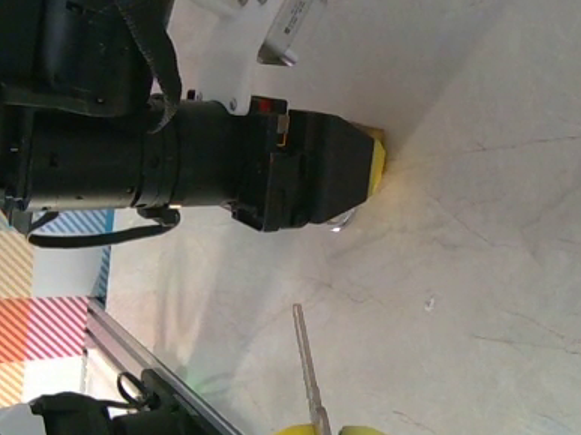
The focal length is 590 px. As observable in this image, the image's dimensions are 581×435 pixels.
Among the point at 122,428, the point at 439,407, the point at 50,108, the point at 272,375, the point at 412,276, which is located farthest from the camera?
the point at 122,428

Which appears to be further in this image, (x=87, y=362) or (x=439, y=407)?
(x=87, y=362)

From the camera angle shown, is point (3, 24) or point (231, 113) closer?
point (3, 24)

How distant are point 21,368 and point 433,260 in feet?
2.114

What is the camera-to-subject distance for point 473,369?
306mm

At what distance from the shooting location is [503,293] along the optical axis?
0.964 feet

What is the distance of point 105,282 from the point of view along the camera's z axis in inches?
32.44

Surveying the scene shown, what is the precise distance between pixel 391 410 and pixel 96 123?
0.232 metres

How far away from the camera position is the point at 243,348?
49.0 centimetres

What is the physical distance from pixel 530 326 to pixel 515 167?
79mm

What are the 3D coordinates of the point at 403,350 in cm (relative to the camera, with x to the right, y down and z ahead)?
(6.7, 7.9, 34.7)

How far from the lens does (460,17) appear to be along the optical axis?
1.069 feet

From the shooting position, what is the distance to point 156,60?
0.793 ft

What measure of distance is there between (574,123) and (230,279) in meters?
0.321

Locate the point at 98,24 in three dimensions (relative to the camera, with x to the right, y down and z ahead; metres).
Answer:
(-0.070, -0.071, 0.223)

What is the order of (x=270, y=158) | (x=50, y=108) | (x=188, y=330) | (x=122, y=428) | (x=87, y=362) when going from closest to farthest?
(x=50, y=108) < (x=270, y=158) < (x=122, y=428) < (x=188, y=330) < (x=87, y=362)

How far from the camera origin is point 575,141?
0.876ft

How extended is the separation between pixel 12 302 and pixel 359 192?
1.919ft

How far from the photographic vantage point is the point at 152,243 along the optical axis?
648 millimetres

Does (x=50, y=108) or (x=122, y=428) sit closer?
(x=50, y=108)

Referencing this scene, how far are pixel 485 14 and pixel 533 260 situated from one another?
13.3 centimetres

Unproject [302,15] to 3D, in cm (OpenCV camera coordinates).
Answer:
(0.7, -10.4, 30.8)

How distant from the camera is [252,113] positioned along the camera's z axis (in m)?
0.305
